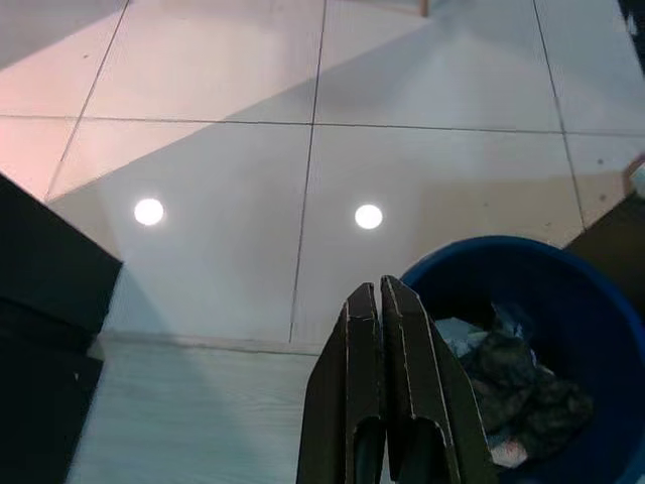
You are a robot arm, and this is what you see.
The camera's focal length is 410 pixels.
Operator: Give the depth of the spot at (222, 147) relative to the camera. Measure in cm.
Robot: 90.7cm
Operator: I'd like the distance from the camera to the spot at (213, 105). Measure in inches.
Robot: 37.8in
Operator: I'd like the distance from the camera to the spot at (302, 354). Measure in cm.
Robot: 70.8cm
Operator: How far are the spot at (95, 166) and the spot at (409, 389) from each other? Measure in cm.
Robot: 100.0cm
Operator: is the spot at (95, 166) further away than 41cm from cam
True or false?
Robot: true
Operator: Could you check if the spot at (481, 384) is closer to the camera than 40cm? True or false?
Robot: false
